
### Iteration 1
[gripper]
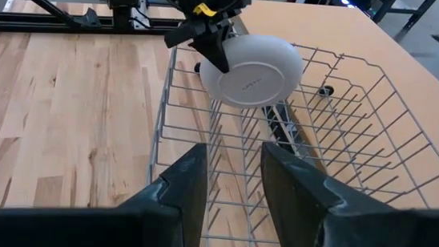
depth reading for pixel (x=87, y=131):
57.7 cm
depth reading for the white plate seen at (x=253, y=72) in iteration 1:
46.3 cm

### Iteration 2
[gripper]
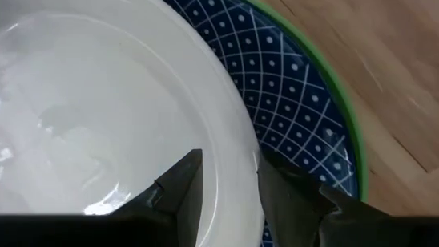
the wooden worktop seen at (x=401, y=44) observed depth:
15.4 cm

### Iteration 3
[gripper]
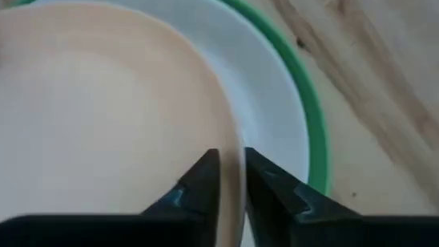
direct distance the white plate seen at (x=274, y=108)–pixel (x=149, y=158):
10.4 cm
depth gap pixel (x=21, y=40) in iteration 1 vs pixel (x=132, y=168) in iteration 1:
16.6 cm
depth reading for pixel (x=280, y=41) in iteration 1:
44.6 cm
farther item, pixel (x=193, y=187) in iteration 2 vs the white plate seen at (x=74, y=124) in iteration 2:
The white plate seen at (x=74, y=124) in iteration 2
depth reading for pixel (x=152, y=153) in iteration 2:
15.7 cm
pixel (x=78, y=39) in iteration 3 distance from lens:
13.7 cm
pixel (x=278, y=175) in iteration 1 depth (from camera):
8.7 cm
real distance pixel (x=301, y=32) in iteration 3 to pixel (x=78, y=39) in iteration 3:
16.7 cm
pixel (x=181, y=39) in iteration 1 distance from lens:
36.6 cm
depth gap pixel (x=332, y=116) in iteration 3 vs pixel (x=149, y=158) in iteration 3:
8.5 cm
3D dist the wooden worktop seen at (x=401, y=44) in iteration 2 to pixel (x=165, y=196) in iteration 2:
16.3 cm
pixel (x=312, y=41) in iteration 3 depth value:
21.6 cm
